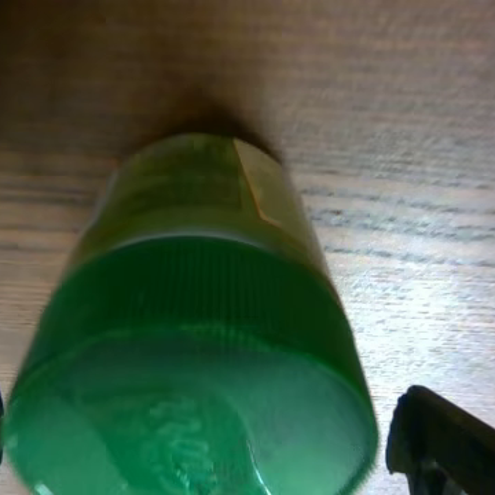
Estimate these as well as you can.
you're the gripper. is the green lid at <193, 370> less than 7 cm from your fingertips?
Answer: Yes
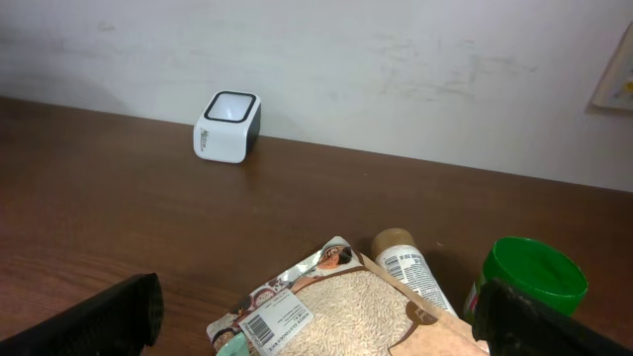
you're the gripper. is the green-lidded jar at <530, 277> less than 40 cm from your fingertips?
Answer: Yes
